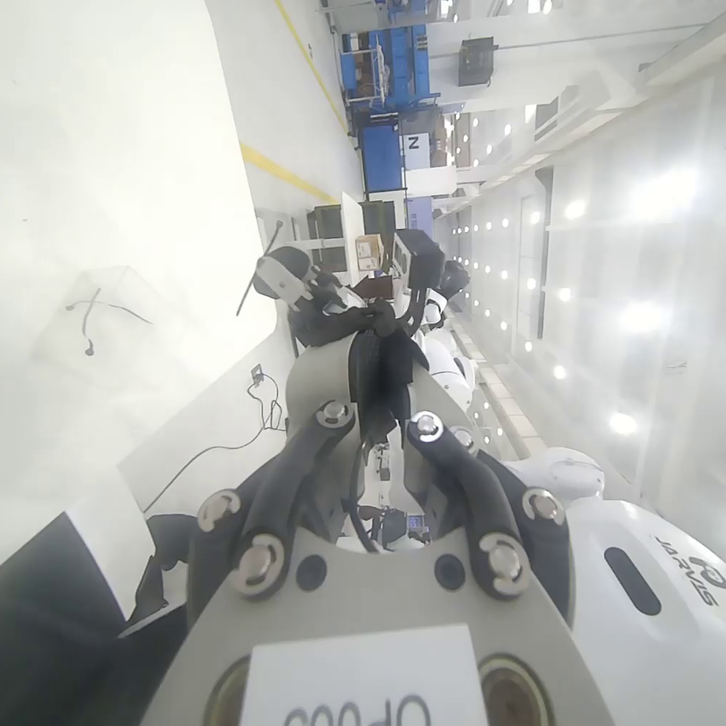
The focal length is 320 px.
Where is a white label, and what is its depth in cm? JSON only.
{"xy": [418, 677], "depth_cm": 4.7}
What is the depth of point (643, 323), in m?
4.285
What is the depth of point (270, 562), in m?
0.060
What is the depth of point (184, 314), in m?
0.435
